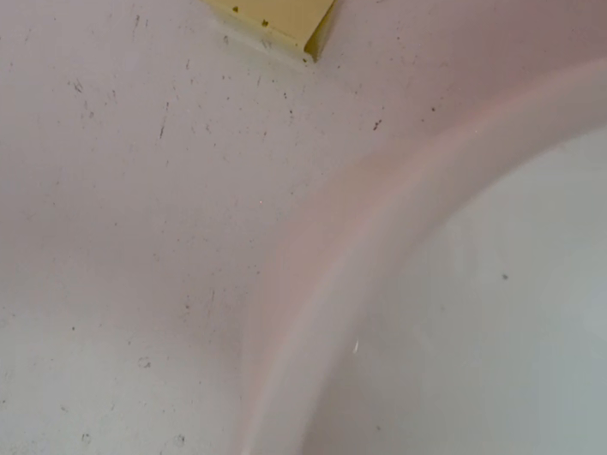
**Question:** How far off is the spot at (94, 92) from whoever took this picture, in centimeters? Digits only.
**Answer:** 24.0

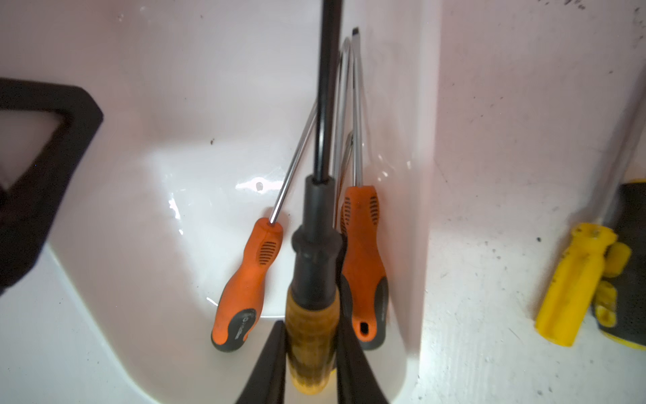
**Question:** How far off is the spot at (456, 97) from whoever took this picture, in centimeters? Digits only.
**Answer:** 15.3

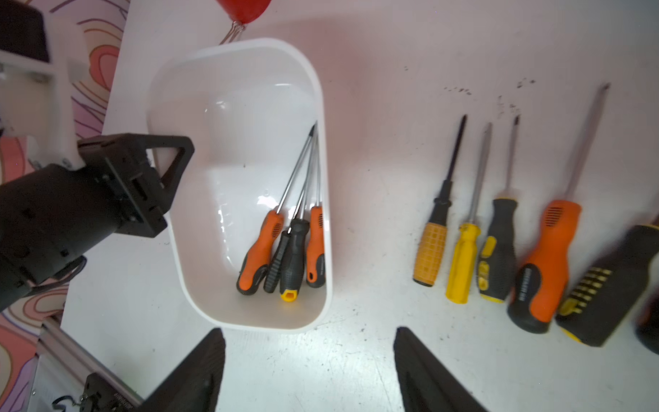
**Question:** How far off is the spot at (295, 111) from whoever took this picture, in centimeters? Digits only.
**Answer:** 26.5

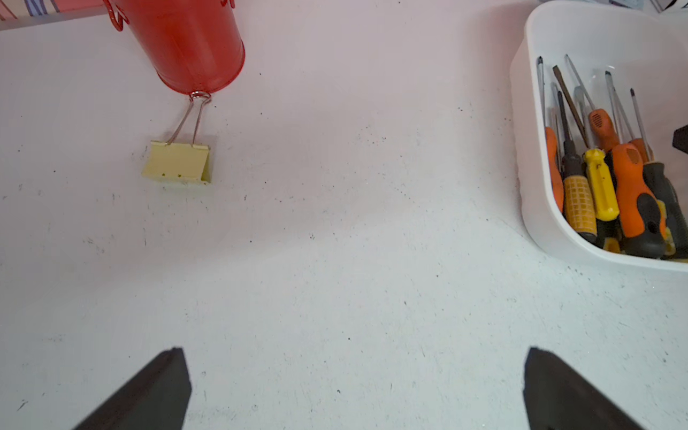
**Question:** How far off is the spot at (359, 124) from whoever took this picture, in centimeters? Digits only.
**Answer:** 35.5

